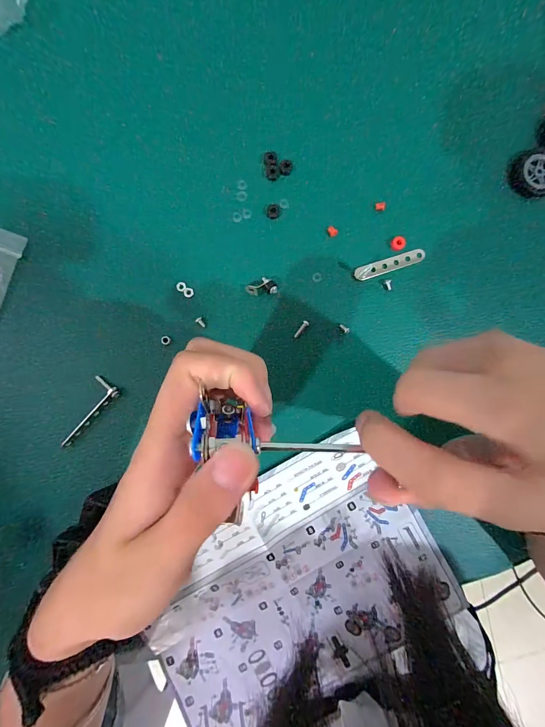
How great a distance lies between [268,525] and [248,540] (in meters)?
0.019

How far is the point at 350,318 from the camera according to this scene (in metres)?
0.243

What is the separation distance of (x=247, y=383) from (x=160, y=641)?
9.67 inches

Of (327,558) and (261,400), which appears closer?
(261,400)

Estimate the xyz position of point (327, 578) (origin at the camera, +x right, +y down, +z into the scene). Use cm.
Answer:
(4.4, 16.9, 24.4)

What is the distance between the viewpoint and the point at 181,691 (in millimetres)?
236

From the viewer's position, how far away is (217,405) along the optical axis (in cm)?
11.8

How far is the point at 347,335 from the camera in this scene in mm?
242

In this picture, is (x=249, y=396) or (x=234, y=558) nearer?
(x=249, y=396)

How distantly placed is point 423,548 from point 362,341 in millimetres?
169

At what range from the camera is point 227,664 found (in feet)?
0.786

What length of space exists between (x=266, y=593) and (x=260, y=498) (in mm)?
76

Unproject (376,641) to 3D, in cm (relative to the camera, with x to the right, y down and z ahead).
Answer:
(8.0, 21.4, 23.9)

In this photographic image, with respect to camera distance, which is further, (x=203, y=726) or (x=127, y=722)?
(x=127, y=722)

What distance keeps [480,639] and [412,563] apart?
0.676 ft

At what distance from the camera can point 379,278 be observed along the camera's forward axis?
0.803ft

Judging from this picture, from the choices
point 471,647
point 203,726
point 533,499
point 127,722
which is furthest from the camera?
point 127,722

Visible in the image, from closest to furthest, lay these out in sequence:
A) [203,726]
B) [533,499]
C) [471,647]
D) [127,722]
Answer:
[533,499]
[203,726]
[471,647]
[127,722]

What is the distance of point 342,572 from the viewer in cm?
24.4

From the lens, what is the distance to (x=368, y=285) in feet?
0.800

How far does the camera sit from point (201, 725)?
233mm

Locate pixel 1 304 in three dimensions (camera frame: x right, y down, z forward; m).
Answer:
(-0.202, -0.044, 0.230)

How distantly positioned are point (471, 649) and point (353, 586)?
21.0 cm
